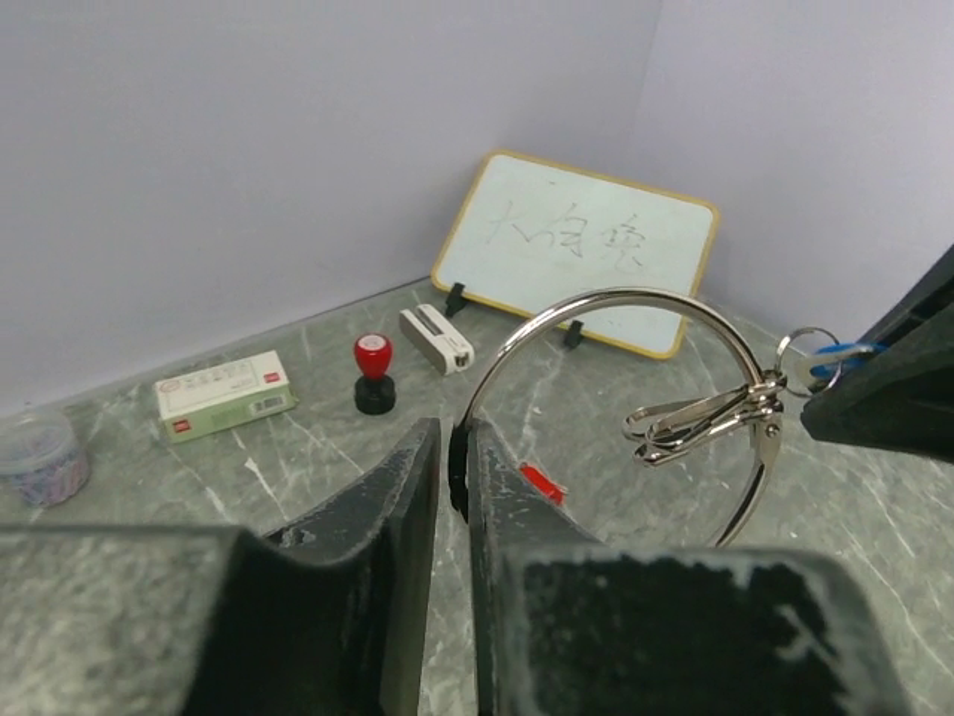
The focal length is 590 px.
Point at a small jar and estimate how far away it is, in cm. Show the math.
Position in the image: (45, 463)
Opposite edges: (44, 410), (44, 506)
Size in the image = 506 - 410 = 96 px
Physical size ≈ 7.6 cm
Distance from the camera = focal length · physical size / size in the image = 590 · 7.6 / 96 = 46.7 cm
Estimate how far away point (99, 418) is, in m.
0.541
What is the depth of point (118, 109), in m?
0.478
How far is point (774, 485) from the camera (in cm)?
53.7
